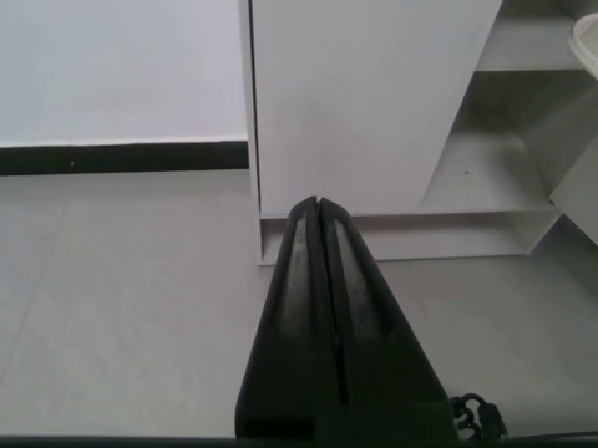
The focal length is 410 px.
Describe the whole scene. A black gripper points forward over a pale floor toward a white or light grey cabinet with open shelving on its right side. Behind it on the left is a white wall with a black baseboard. A pale object is partly visible at the upper right edge, and a small black item lies near the bottom.
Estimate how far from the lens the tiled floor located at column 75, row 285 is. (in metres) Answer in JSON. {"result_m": 0.61}
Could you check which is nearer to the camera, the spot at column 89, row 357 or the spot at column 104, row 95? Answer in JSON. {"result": "spot at column 89, row 357"}
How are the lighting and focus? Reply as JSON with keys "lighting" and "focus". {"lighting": "soft and fairly dim indoor light", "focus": "slightly soft"}
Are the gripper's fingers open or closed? Closed, tips together
